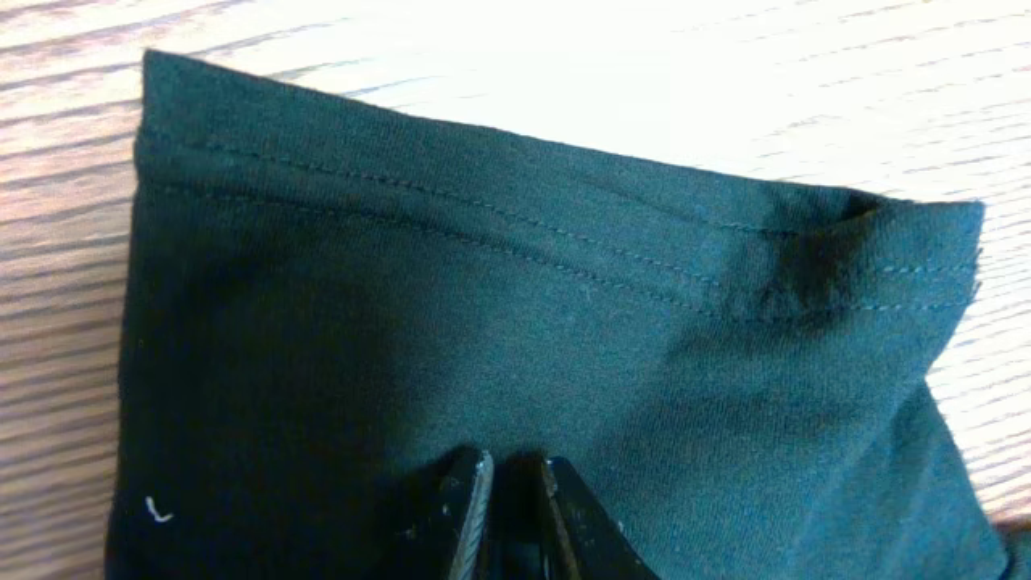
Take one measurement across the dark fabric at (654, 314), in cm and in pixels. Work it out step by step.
Real size ≈ 17.5 cm
Opposite edges: (126, 314), (960, 314)
Size in pixels = 960 − 126 = 834 px
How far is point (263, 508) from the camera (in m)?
0.09
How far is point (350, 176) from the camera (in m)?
0.10
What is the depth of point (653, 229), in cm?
11.1
